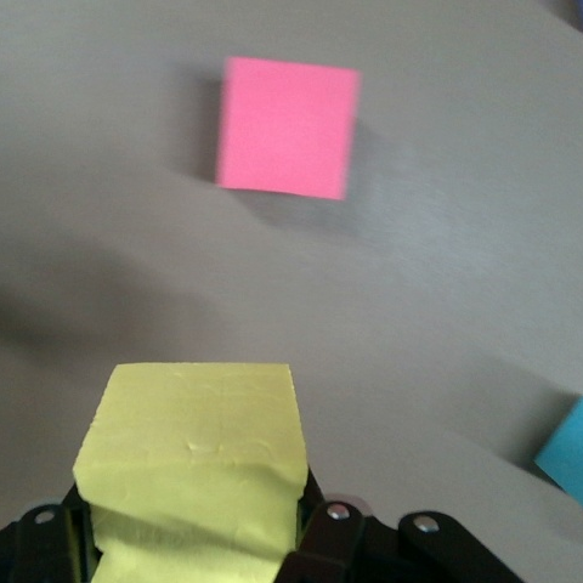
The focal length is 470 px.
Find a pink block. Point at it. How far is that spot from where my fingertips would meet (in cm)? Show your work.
Where the fingertips would meet: pixel (200, 464), depth ~ 16.4 cm
Pink block: pixel (289, 112), depth ~ 22.1 cm
Ahead = object depth - fingertip depth = 22.1 - 16.4 = 5.7 cm
Right of the fingertips ~ 3.8 cm
Down from the fingertips ~ -14.5 cm
Total distance = sqrt(ahead**2 + right**2 + down**2) = sqrt(5.7**2 + 3.8**2 + (-14.5)**2) = 16.0 cm
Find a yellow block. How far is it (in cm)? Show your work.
Position in the image: (192, 462)
Opposite edges: (74, 473), (306, 473)
Apparent span = 306 - 74 = 232 px
Real span ~ 5.8 cm
Depth = focal length * real span / apparent span = 470 * 5.8 / 232 = 11.8 cm
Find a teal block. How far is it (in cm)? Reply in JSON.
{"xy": [577, 456], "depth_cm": 30.5}
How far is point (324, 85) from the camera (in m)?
0.218
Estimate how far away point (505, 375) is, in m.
0.315
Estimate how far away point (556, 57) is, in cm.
27.0
